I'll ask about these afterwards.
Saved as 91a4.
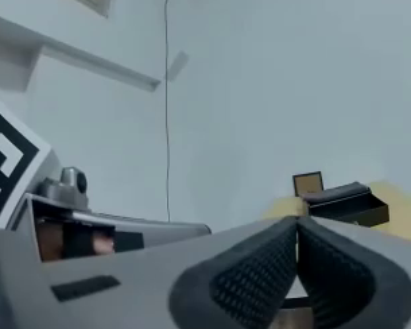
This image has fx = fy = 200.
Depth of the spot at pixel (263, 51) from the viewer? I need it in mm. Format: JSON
{"answer_mm": 988}
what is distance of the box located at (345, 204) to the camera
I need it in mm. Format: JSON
{"answer_mm": 587}
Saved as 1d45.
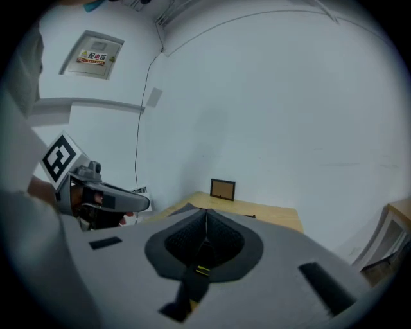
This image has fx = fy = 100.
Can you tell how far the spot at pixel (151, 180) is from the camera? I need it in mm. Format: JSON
{"answer_mm": 947}
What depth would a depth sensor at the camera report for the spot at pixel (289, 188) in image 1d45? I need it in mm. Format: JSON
{"answer_mm": 370}
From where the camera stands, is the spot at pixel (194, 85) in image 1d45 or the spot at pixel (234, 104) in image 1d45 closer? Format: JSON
{"answer": "spot at pixel (234, 104) in image 1d45"}
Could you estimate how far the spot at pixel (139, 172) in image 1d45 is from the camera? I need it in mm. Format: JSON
{"answer_mm": 838}
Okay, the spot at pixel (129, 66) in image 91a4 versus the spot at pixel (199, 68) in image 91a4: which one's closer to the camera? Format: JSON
{"answer": "spot at pixel (129, 66) in image 91a4"}
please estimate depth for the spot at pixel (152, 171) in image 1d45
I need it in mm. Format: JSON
{"answer_mm": 946}
